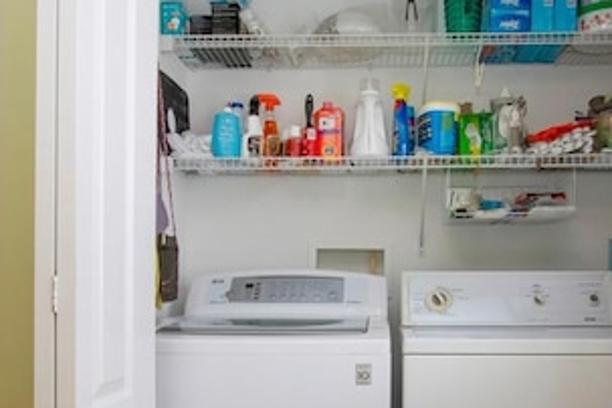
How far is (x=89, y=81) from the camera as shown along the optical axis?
1.32m

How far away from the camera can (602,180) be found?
2259mm

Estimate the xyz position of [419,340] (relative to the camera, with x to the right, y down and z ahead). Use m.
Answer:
(0.30, 0.37, 1.69)

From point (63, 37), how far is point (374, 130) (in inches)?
46.1

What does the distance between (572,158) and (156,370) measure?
1.38 meters

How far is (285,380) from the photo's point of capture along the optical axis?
5.44ft

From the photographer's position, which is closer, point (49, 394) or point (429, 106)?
point (49, 394)

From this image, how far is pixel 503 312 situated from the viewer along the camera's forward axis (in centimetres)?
198

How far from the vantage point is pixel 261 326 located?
1916 mm

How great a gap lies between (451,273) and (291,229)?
2.03ft

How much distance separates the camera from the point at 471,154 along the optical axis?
2103mm

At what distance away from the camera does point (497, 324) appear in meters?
1.97

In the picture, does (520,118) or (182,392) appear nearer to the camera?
(182,392)

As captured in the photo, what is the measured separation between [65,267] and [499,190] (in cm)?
158

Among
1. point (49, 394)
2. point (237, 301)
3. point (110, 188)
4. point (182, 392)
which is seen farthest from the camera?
point (237, 301)

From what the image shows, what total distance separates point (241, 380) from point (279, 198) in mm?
853

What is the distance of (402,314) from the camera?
203 cm

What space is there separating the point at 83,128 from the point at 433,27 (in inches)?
56.0

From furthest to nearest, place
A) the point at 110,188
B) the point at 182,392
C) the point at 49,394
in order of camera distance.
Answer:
the point at 182,392, the point at 110,188, the point at 49,394

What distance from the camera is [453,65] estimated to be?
2.33m

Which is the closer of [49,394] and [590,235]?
[49,394]

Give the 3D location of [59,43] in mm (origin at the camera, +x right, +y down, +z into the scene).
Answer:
(-432, -278, 1228)

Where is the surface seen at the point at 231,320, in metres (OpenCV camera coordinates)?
(-0.23, 0.37, 2.02)
